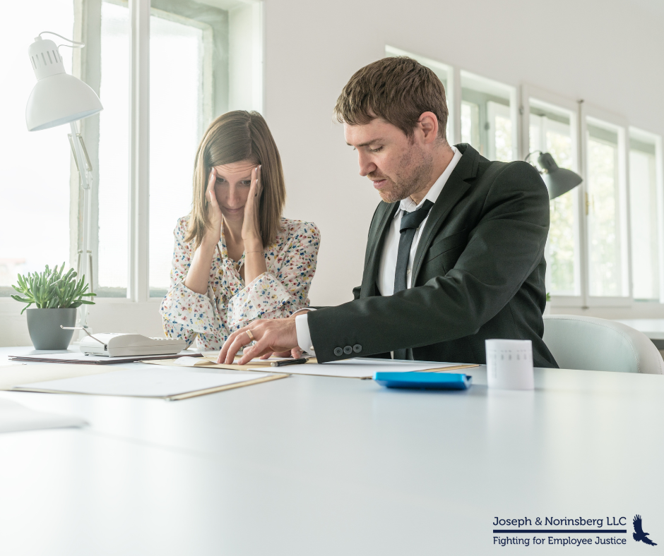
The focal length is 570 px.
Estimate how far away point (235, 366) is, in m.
1.11
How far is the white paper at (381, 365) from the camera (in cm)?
100.2
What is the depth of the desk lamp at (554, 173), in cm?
322.7
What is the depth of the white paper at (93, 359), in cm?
118.3
